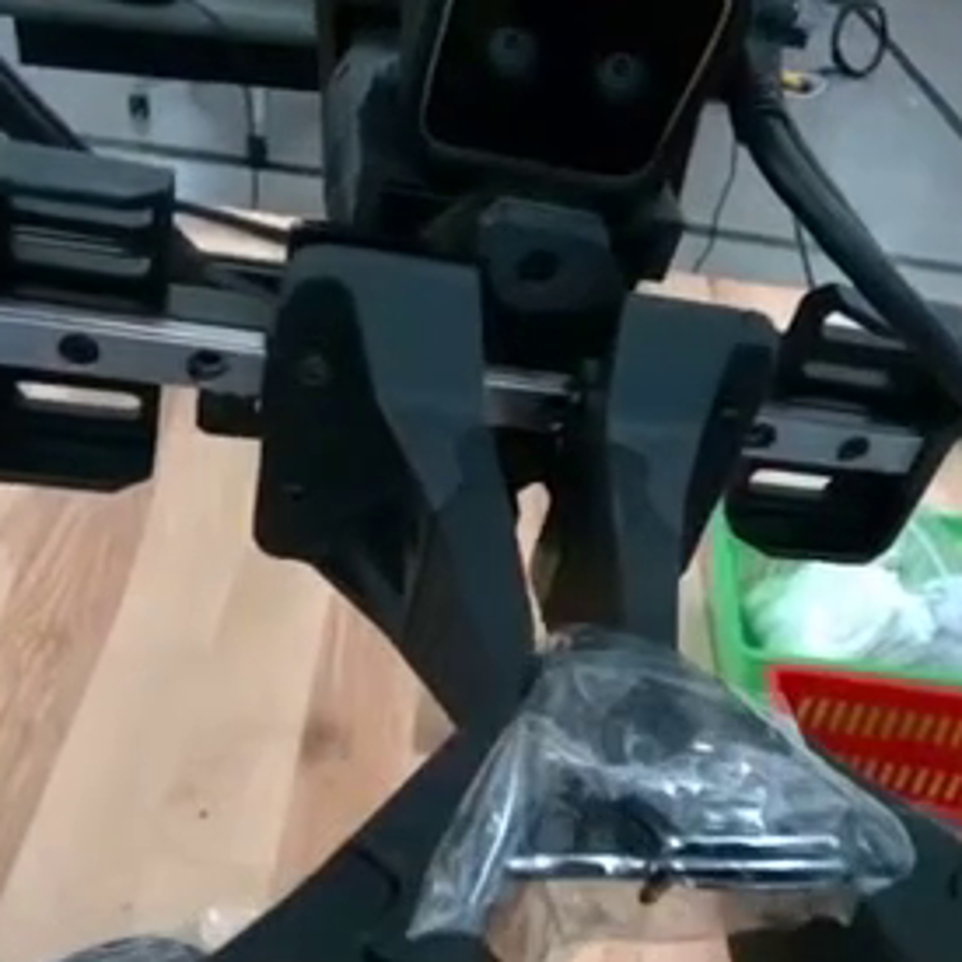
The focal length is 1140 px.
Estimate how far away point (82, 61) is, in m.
0.927
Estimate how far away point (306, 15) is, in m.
0.949
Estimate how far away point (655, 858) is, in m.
0.081
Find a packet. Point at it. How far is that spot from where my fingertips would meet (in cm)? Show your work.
Where the fingertips would meet: pixel (633, 754), depth ≈ 10.9 cm
Packet: pixel (659, 795), depth ≈ 8.6 cm
Ahead = object depth - fingertip depth = 8.6 - 10.9 = -2.3 cm
Right of the fingertips ≈ 0.0 cm
Down from the fingertips ≈ -0.1 cm
Straight-line distance = sqrt(ahead^2 + right^2 + down^2) = sqrt((-2.3)^2 + 0.0^2 + (-0.1)^2) = 2.3 cm
